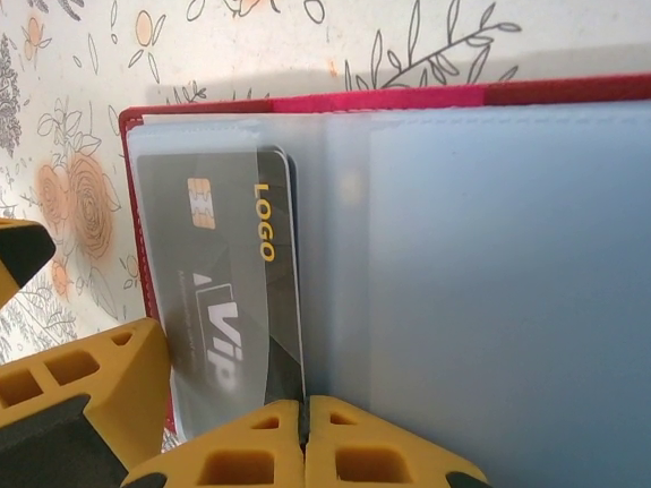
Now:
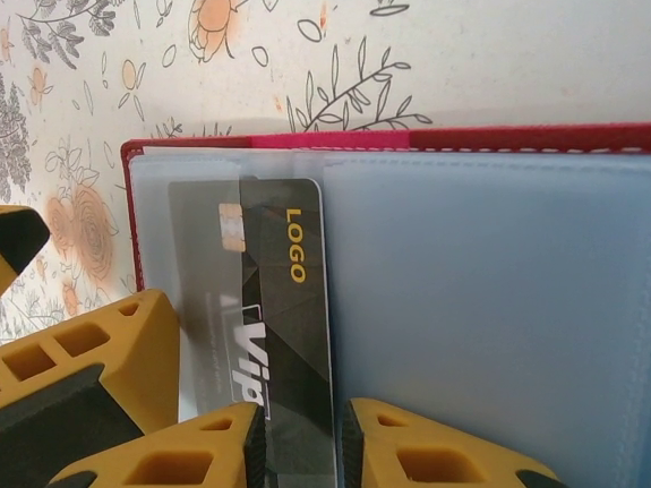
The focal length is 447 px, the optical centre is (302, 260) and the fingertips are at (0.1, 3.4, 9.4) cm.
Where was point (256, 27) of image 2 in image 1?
out of view
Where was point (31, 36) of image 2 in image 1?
out of view
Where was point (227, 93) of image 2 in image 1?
[266, 54]
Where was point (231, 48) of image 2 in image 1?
out of view
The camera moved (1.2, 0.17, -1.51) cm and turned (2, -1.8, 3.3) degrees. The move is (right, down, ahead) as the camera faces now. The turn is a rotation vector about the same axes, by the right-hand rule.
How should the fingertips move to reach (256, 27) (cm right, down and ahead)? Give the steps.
Same point in image 1: out of view, so can't triangulate
Depth ≈ 10.1 cm
Right of the camera = (x - centre x) · depth / focal length = (256 - 302) · 10.1 / 447 = -1.0 cm
Down from the camera = (y - centre y) · depth / focal length = (27 - 260) · 10.1 / 447 = -5.3 cm
From the fingertips = (right, down, depth) - fingertips = (-1.0, -5.3, 10.1) - (0.1, 3.4, 9.4) = (-1.1, -8.7, 0.7) cm
Would closing now pinch that exact spot? no
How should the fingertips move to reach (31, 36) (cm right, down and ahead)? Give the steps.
Same point in image 1: out of view, so can't triangulate
Depth ≈ 20.0 cm
Right of the camera ≈ -12.3 cm
Down from the camera ≈ -10.1 cm
From the fingertips = (right, down, depth) - fingertips = (-12.3, -10.1, 20.0) - (0.1, 3.4, 9.4) = (-12.4, -13.5, 10.6) cm
Would closing now pinch that exact spot? no
